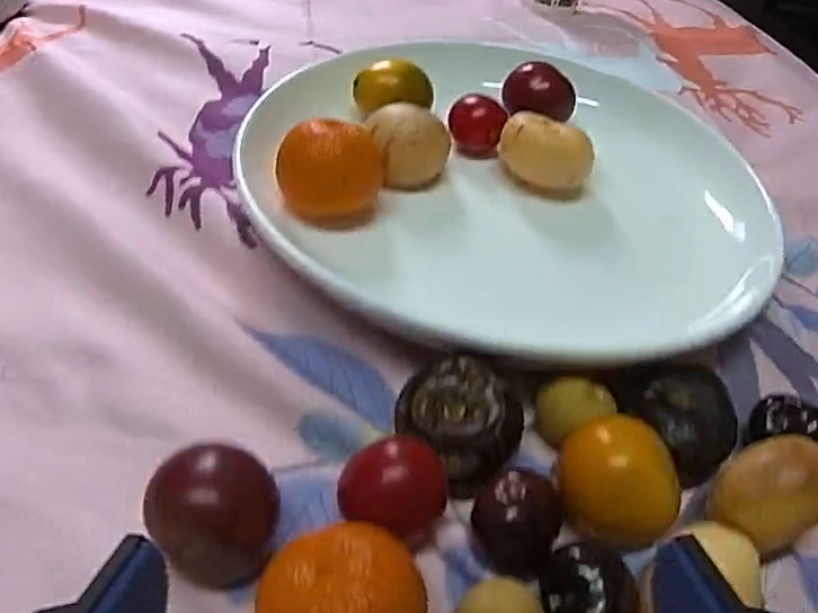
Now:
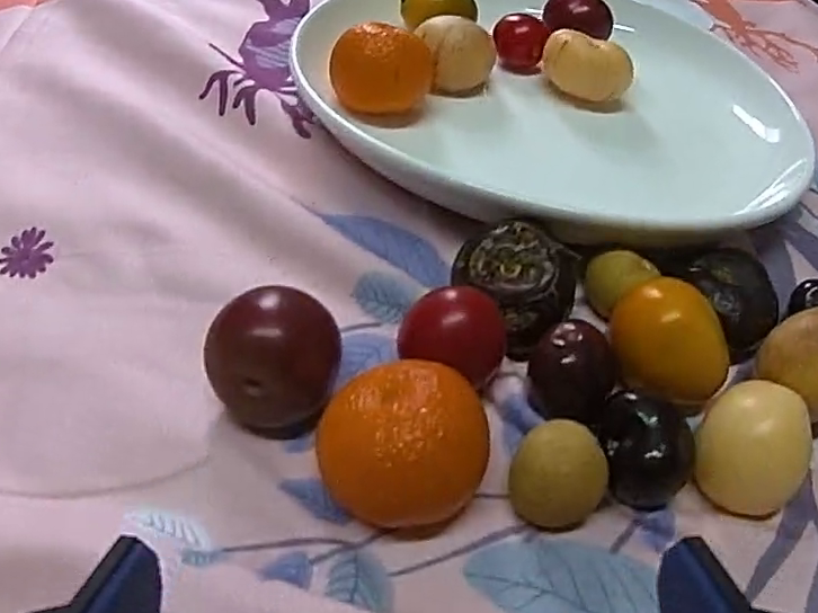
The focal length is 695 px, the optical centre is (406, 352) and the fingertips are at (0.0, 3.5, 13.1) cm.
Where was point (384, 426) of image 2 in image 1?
[318, 603]
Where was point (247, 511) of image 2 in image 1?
out of view
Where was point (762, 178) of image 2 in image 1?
[725, 281]
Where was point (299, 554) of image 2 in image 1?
out of view
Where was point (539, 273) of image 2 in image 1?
[484, 413]
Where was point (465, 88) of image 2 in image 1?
[419, 182]
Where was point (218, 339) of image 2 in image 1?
[156, 500]
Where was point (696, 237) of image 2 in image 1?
[653, 358]
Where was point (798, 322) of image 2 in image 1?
[755, 456]
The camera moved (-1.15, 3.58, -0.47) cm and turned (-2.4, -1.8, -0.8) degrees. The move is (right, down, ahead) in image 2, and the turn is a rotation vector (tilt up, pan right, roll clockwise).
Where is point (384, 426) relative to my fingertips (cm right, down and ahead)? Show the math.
Same point in image 1: (318, 603)
Lens distortion: too large to triangulate
Estimated depth ≈ 16.8 cm
Right of the camera = (x − centre x) × depth / focal length = (384 − 406) × 16.8 / 695 = -0.5 cm
Down from the camera = (y − centre y) × depth / focal length = (426 − 352) × 16.8 / 695 = 1.8 cm
From the fingertips = (right, down, depth) − fingertips = (-0.5, 1.8, 16.8) − (0.0, 3.5, 13.1) = (-0.5, -1.7, 3.7) cm
Between the fingers? no
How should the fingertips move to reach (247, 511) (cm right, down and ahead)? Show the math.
Same point in image 1: out of view, so can't triangulate
Estimated depth ≈ 18.1 cm
Right of the camera ≈ -4.3 cm
Down from the camera ≈ 4.3 cm
From the fingertips = (right, down, depth) − fingertips = (-4.3, 4.3, 18.1) − (0.0, 3.5, 13.1) = (-4.3, 0.8, 5.0) cm
Between the fingers? no
